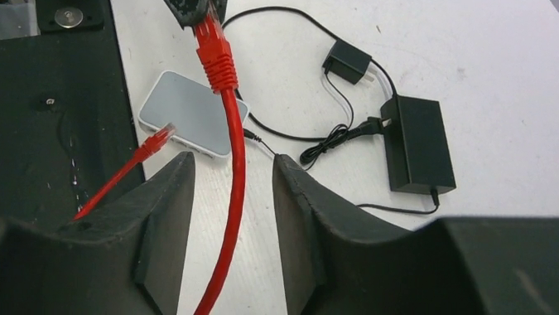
Query: If this image were displayed mirrored, would the black adapter brick seen at <419, 163> show up on the right or left half?
Result: left
Query: To centre the red plug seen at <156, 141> in the frame, would a right or left pan of the camera help?
Result: left
Query: Keeping the black adapter brick seen at <419, 163> visible while masking the red plug, from which side of the image should a card slide in: right or left?
Result: left
